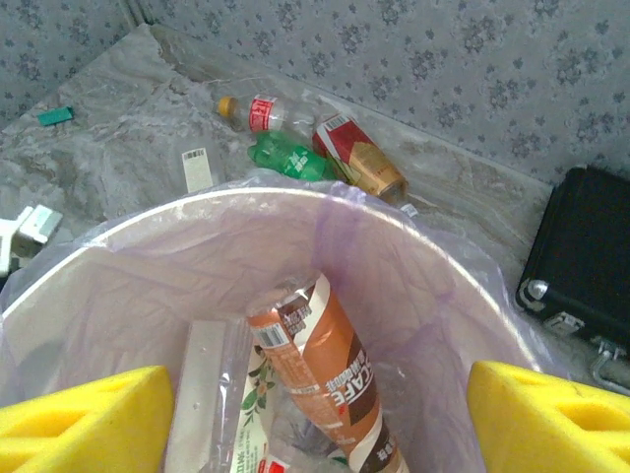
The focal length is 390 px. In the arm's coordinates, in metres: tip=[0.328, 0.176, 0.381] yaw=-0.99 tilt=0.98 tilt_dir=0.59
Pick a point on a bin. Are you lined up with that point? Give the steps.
Bin: pixel (112, 309)
Where the gripper would land if it went straight down: (327, 433)
Offset right in the image ≈ -0.125 m
Offset up in the image ≈ 0.064 m
Image right, in the arm's axes = (cos(yaw), sin(yaw)) = (cos(-0.99), sin(-0.99)) = (0.549, -0.836)
Image up, in the arm's axes = (-sin(yaw), cos(yaw)) = (0.836, 0.549)
Move = offset right · image right + offset up · image up = -0.125 · (0.549, -0.836) + 0.064 · (0.836, 0.549) = (-0.015, 0.140) m
Goal = tip + move = (0.328, 0.176) + (-0.015, 0.140) = (0.313, 0.316) m
Length of the move = √((-0.015)² + 0.140²) = 0.141 m
Lined up (within 0.02 m)? 0.141 ≥ 0.02, so no
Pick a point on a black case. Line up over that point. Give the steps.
Black case: pixel (574, 286)
Where the gripper would land if it went straight down: (327, 433)
Offset right in the image ≈ 0.270 m
Offset up in the image ≈ 0.143 m
Image right, in the arm's axes = (cos(yaw), sin(yaw)) = (cos(-0.99), sin(-0.99)) = (0.549, -0.836)
Image up, in the arm's axes = (-sin(yaw), cos(yaw)) = (0.836, 0.549)
Move = offset right · image right + offset up · image up = 0.270 · (0.549, -0.836) + 0.143 · (0.836, 0.549) = (0.268, -0.147) m
Goal = tip + move = (0.328, 0.176) + (0.268, -0.147) = (0.596, 0.029) m
Length of the move = √(0.268² + (-0.147)²) = 0.306 m
Already lined up (within 0.02 m)? 0.306 ≥ 0.02, so no
